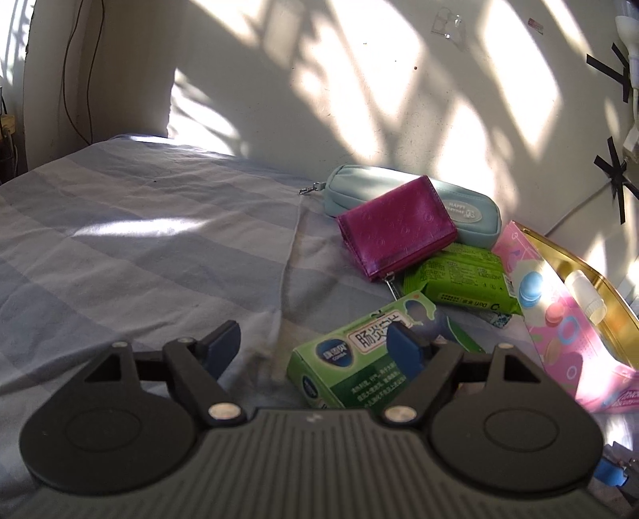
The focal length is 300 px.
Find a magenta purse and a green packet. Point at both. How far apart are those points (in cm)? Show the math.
Magenta purse: pixel (400, 228), depth ~ 26.2 cm
Green packet: pixel (467, 276), depth ~ 25.2 cm
Gap in the image plane ~ 7.9 cm
Depth gap = 26.2 - 25.2 = 1.0 cm
Total distance = sqrt(gap in the image plane**2 + depth gap**2) = sqrt(7.9**2 + 1.0**2) = 8.0 cm
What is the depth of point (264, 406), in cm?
14.8
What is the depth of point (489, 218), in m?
0.304
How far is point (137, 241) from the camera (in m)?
0.224
